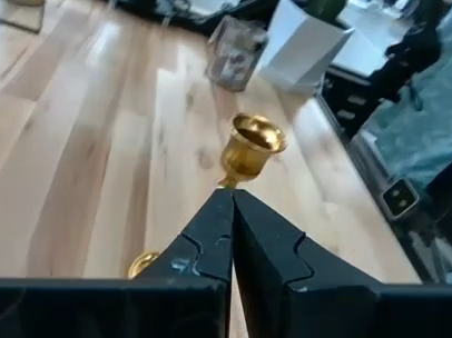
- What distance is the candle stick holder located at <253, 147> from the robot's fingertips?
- 8.4 centimeters
